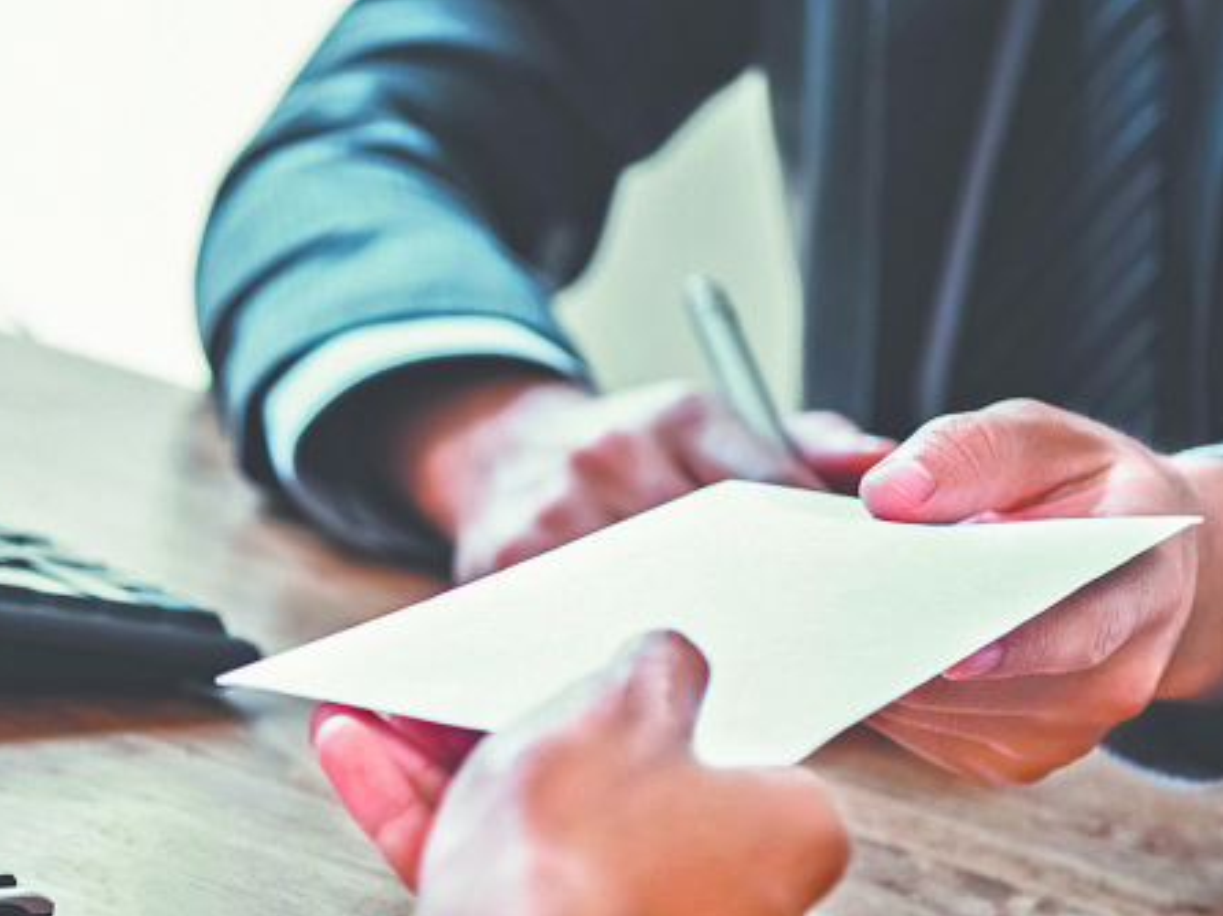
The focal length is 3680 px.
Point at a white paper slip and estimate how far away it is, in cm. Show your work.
Pixel: (739, 599)
Edge pixels: (220, 681), (1183, 525)
Span in pixels = √((1183 - 220)² + (681 - 525)²) = 976 px
Actual span ≈ 21.3 cm
Distance from the camera = focal length × actual span / span in pixels = 3680 × 21.3 / 976 = 80.3 cm
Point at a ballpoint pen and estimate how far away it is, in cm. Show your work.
Pixel: (741, 377)
Edge pixels: (692, 275), (813, 486)
Span in pixels = √((813 - 692)² + (486 - 275)²) = 243 px
Actual span ≈ 7.3 cm
Distance from the camera = focal length × actual span / span in pixels = 3680 × 7.3 / 243 = 110.6 cm
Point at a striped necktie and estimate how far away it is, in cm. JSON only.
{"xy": [1103, 111], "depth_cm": 127.1}
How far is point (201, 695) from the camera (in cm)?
96.8
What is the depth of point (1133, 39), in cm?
126.1
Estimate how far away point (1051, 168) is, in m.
1.294
